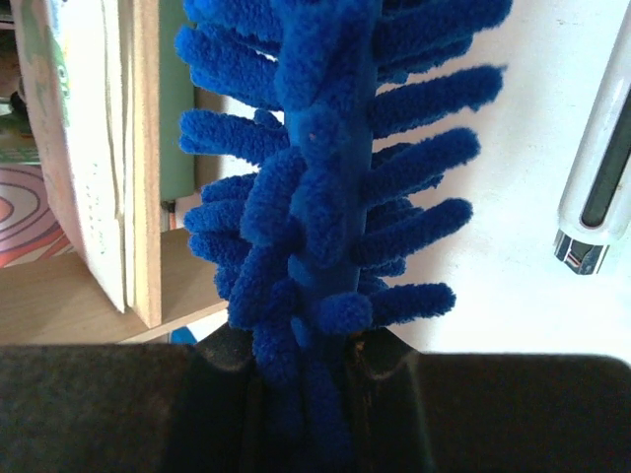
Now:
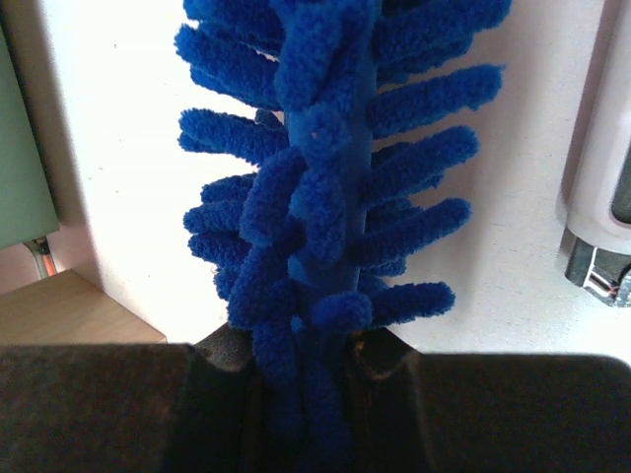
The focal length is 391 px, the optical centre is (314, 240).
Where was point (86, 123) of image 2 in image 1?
hidden
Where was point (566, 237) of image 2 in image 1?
[558, 234]
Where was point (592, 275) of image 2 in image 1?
[568, 255]
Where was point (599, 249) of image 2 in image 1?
[574, 240]
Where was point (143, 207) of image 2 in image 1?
hidden
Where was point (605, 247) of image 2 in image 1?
[577, 239]
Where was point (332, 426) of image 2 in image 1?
moved
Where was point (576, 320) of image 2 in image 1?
[559, 284]
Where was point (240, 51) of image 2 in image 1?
moved
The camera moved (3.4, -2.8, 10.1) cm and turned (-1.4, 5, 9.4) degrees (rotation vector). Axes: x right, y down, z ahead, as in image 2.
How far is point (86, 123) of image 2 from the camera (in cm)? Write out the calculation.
Match in image 1: hidden, so can't triangulate
Depth by eye ≈ 25.8 cm
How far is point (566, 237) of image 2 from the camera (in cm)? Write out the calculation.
Match in image 1: (558, 234)
Lens distortion: small
With the camera's turn undone = (558, 234) rotated by (1.4, -5, -9.4) degrees = (509, 190)
Disparity in x = 509 - 566 = -57 px
Pixels from centre = 509 - 314 = 195 px
Depth = (focal length * move right - pixels from centre * move ahead) / disparity = (391 * 3.4 - 195 * 10.1) / (-57) = (1329.4 - 1969.5) / (-57) = -640.1 / (-57) = 11.2 cm
